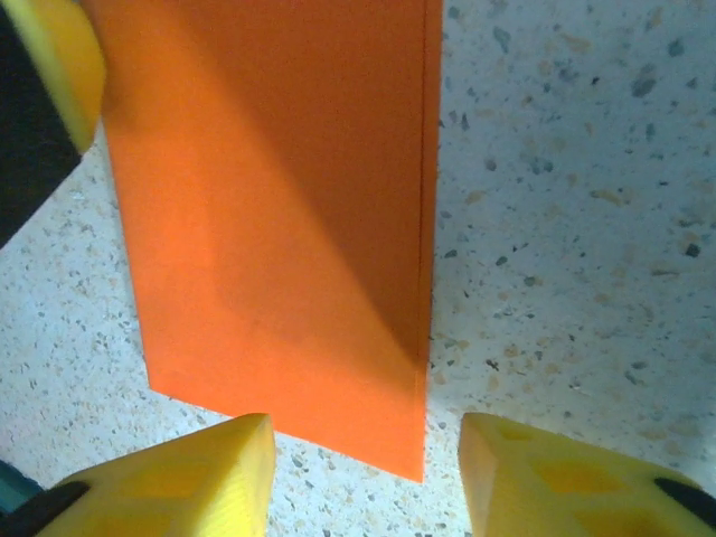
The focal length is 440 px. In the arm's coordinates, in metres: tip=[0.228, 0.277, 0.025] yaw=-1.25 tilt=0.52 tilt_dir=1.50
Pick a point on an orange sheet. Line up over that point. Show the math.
Orange sheet: pixel (272, 125)
Where the gripper would land: (395, 400)
Gap right in the image: about -0.030 m
Gap up in the image: about 0.064 m
Image right, in the arm's axes = (cos(yaw), sin(yaw)) = (cos(-1.25), sin(-1.25)) = (0.315, -0.949)
Image up, in the arm's axes = (-sin(yaw), cos(yaw)) = (0.949, 0.315)
Move = gap right * image right + gap up * image up = -0.030 * (0.315, -0.949) + 0.064 * (0.949, 0.315) = (0.051, 0.049) m
Goal = tip + move = (0.228, 0.277) + (0.051, 0.049) = (0.279, 0.326) m
Distance to move = sqrt(0.051^2 + 0.049^2) = 0.071 m
Lined up before moving (within 0.02 m)? 0.071 >= 0.02, so no
